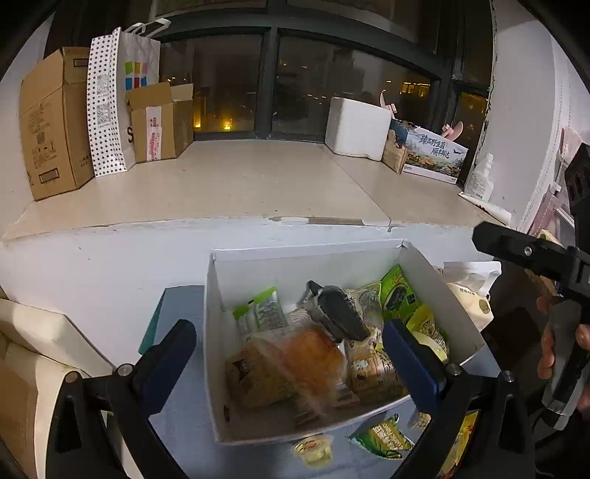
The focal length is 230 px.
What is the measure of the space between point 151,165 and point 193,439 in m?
0.58

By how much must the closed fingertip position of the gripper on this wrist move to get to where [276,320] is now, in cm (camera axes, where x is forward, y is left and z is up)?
(14.2, 1.8, -4.5)

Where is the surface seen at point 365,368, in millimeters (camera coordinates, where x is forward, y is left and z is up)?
(242, -91, -138)

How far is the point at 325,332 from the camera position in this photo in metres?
0.24

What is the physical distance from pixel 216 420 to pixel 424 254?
0.45 m

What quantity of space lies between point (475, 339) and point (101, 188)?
0.72 m

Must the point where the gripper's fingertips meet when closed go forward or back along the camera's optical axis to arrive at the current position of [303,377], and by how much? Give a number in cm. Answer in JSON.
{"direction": "forward", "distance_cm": 7.5}

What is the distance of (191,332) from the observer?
101mm

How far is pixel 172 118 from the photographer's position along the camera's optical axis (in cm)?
43.1

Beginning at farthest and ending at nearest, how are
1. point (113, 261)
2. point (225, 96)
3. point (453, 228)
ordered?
1. point (225, 96)
2. point (453, 228)
3. point (113, 261)

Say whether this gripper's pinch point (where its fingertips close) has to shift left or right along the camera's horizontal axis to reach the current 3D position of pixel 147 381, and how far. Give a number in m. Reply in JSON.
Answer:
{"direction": "left", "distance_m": 0.050}

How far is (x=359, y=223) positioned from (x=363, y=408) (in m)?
0.27

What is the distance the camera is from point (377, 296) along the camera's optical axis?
1.069 ft

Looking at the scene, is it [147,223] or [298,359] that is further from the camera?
[147,223]

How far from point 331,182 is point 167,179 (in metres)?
0.34

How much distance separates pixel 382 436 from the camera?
17.9cm

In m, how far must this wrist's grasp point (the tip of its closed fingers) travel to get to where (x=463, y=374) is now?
0.10

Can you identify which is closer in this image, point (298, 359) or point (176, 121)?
point (298, 359)

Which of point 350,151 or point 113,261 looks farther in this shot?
point 350,151

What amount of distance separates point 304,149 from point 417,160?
363 millimetres

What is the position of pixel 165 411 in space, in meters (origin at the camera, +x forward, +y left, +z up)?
(0.198, 0.154, -0.192)

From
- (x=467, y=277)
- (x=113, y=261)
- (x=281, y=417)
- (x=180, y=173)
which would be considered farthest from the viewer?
(x=180, y=173)

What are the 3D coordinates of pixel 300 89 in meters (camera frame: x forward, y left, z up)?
(0.636, -0.033, 0.578)

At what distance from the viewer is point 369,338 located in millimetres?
265

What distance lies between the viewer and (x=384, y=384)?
22.7cm

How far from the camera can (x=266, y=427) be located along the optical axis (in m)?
0.20

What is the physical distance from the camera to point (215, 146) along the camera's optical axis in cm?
60.2
